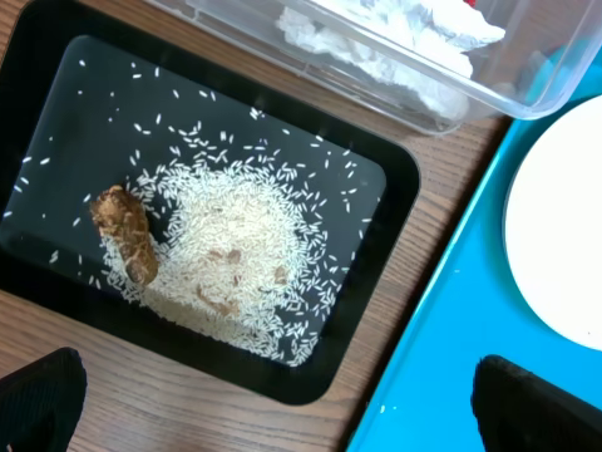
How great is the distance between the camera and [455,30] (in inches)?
10.04

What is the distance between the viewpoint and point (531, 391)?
7.8 cm

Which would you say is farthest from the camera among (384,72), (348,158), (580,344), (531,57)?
(580,344)

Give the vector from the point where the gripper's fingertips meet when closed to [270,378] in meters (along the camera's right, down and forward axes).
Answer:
(-0.017, 0.076, 0.199)

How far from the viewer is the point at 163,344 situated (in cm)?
28.4

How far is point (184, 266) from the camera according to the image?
290mm

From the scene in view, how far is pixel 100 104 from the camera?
27.8cm

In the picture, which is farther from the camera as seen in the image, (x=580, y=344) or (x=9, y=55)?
(x=580, y=344)

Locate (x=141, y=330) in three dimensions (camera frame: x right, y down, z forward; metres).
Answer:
(-0.115, 0.075, 0.285)

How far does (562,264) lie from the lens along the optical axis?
1.013 ft

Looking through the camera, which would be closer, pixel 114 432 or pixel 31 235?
pixel 31 235

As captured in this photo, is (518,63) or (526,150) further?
(526,150)

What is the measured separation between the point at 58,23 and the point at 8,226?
145 millimetres

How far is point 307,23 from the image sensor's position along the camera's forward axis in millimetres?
256

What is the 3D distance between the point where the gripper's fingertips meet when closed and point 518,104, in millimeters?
174

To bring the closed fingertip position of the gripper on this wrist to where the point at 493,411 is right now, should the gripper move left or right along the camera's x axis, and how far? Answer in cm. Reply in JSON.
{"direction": "right", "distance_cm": 4.7}

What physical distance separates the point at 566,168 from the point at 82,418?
40.5 centimetres

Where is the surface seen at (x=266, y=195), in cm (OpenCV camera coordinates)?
(-2.5, -2.2, 29.2)

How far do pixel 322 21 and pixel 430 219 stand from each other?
0.165 metres

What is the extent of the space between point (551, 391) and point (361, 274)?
0.722 ft

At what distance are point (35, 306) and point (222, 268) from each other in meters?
0.143

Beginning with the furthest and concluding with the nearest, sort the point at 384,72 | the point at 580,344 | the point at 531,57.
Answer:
1. the point at 580,344
2. the point at 384,72
3. the point at 531,57

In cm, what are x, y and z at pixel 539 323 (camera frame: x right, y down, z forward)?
(18.3, 7.5, 32.0)

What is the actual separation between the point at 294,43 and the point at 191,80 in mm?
76

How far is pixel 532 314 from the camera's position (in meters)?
0.318

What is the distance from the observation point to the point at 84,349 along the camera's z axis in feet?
0.974

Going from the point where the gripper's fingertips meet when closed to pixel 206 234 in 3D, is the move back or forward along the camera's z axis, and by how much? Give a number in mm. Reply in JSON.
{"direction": "forward", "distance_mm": 194}
